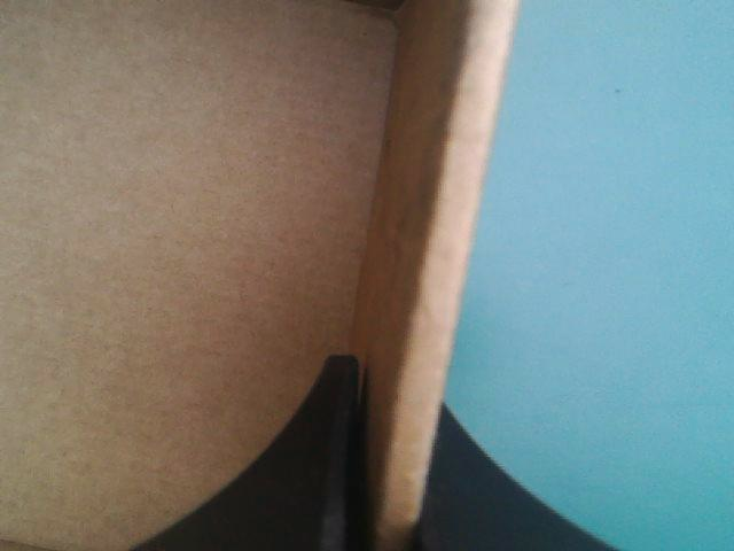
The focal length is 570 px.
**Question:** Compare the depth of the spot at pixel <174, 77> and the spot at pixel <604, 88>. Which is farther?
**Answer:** The spot at pixel <604, 88>.

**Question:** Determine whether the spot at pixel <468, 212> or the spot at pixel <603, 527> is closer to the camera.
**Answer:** The spot at pixel <468, 212>.

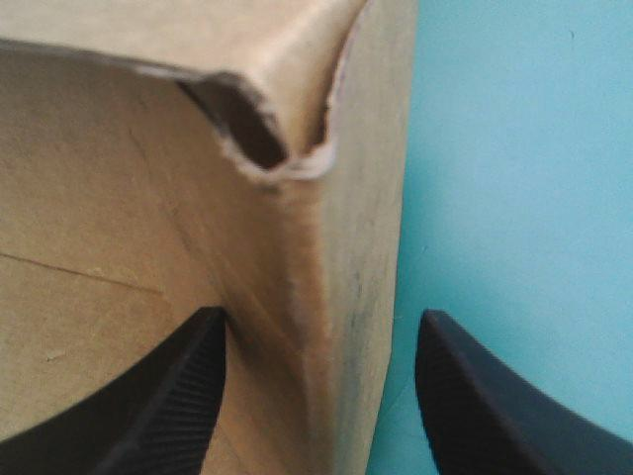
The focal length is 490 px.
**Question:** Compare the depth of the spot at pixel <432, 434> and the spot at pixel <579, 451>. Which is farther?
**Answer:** The spot at pixel <432, 434>.

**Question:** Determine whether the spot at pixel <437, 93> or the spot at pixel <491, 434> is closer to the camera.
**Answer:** The spot at pixel <491, 434>.

